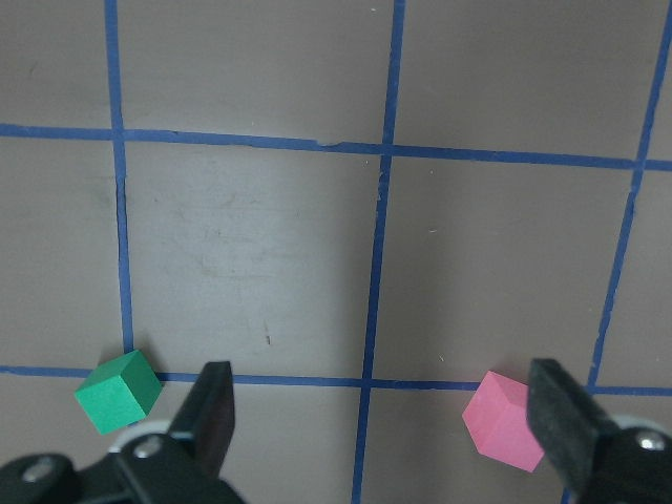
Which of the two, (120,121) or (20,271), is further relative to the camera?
(20,271)

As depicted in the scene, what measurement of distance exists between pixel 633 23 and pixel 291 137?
0.32m

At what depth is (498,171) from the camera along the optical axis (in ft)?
1.49

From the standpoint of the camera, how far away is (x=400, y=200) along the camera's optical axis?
456 mm

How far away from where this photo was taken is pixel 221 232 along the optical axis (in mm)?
455

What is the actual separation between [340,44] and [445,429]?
0.40 m

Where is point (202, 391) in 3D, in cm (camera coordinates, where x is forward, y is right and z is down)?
(12.4, -3.6, 3.6)

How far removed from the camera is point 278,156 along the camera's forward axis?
44.0cm

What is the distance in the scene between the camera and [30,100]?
417 mm

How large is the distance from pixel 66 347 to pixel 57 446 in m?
0.12

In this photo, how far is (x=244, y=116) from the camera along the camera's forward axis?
16.92 inches

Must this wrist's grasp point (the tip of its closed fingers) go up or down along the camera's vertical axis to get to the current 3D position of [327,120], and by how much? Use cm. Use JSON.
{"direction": "up", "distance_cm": 15.4}

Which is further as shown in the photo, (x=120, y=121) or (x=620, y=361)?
(x=620, y=361)

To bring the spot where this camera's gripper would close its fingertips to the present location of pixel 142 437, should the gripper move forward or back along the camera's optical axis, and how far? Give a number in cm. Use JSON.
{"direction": "back", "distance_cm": 5.7}

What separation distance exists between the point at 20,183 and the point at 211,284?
18.9 centimetres

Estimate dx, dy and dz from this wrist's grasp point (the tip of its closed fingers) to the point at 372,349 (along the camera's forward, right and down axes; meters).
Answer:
(0.335, 0.017, 0.061)

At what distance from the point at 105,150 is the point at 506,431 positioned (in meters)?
0.45

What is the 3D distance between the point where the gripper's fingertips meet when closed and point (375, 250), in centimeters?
31.1

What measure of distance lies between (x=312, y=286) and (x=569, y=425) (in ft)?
1.20

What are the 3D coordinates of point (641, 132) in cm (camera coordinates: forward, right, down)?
(45.2, 27.4, -10.9)

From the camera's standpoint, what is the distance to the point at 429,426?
1.711 feet

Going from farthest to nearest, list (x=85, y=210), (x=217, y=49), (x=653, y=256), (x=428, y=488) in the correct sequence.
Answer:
(x=428, y=488) > (x=653, y=256) > (x=85, y=210) > (x=217, y=49)

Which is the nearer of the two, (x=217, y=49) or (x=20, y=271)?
(x=217, y=49)

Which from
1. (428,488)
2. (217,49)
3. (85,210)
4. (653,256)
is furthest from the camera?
(428,488)

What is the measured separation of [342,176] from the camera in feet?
1.47

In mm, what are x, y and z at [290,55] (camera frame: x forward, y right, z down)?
(419, -46, -167)

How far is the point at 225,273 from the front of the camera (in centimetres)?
46.5
